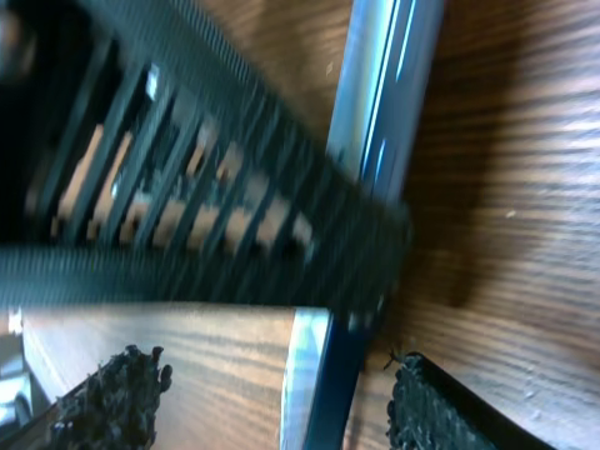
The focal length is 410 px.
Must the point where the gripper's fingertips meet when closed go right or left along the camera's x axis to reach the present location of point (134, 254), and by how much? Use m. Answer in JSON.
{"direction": "left", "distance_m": 0.019}

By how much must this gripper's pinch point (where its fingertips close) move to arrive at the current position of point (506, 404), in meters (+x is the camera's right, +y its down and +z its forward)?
(0.061, 0.014, 0.018)

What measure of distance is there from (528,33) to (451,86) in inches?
0.84

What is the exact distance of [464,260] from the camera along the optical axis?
11.8 cm

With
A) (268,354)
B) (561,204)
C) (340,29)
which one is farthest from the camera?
(268,354)

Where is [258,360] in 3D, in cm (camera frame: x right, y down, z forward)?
(-2.0, 6.5, 19.4)

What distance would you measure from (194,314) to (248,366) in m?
0.05

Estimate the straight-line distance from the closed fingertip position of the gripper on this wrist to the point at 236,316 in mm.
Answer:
113

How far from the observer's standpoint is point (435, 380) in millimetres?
78

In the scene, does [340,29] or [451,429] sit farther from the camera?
[340,29]

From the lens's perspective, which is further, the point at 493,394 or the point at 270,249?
the point at 493,394

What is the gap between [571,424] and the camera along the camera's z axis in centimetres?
10.2

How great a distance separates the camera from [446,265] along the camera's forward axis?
0.400ft

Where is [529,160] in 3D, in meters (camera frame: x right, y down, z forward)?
(0.057, -0.016, 0.104)

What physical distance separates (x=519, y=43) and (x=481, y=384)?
0.09m

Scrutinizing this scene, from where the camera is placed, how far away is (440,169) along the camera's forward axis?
0.12 meters

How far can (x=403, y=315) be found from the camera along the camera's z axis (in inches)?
5.27

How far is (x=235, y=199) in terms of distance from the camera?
0.196ft

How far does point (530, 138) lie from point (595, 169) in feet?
0.05

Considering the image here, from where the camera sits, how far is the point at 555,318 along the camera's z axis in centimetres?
10.3

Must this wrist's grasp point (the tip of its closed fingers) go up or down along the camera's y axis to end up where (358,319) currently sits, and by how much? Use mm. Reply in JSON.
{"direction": "up", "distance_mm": 18}

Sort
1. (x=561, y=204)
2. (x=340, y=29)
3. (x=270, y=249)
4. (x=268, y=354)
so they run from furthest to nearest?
(x=268, y=354) > (x=340, y=29) > (x=561, y=204) > (x=270, y=249)

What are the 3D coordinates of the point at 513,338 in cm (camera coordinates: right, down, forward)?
(5.6, 3.0, 11.0)

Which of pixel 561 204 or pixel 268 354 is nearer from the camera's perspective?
pixel 561 204

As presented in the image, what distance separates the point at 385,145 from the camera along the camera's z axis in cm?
7.8

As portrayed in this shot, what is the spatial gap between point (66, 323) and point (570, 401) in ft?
1.65

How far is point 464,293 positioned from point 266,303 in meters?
0.08
